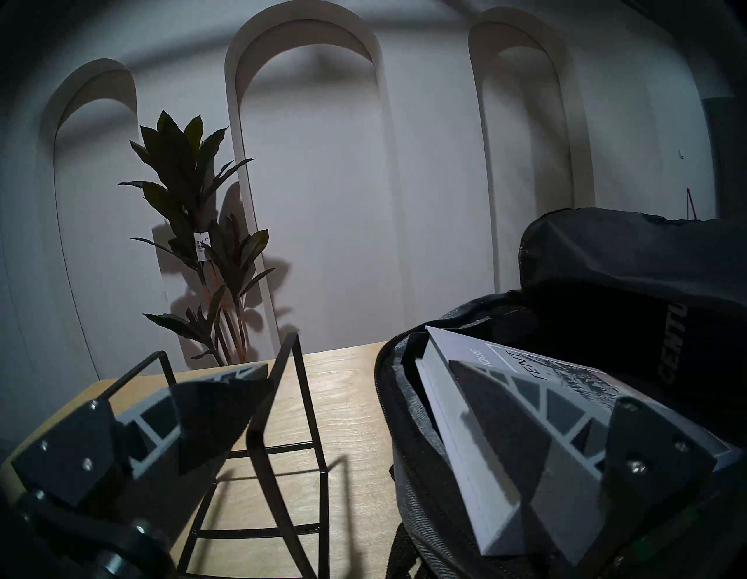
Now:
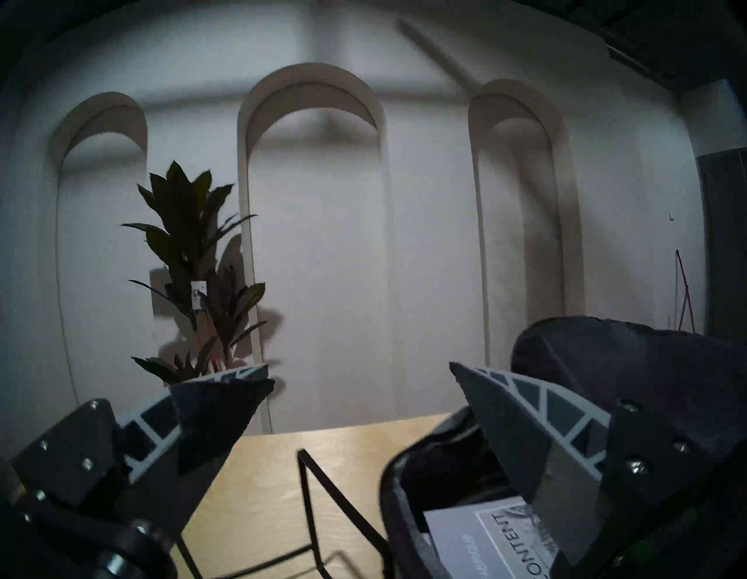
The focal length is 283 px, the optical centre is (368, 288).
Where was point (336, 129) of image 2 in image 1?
[329, 65]
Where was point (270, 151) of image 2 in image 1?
[261, 94]
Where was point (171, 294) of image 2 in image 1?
[175, 248]
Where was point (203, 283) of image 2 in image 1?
[206, 234]
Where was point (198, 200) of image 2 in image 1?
[193, 151]
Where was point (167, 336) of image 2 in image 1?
[176, 292]
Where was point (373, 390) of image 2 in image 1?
[384, 333]
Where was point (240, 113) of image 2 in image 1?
[227, 60]
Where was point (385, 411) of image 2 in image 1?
hidden
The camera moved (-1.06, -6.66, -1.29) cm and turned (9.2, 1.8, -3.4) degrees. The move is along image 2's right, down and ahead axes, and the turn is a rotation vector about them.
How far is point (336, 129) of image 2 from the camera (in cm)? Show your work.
In image 1: (329, 65)
Lens distortion: too large to triangulate
Depth ≈ 162.4 cm
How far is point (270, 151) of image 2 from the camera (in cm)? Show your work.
In image 1: (261, 94)
Lens distortion: too large to triangulate
Depth ≈ 157.0 cm
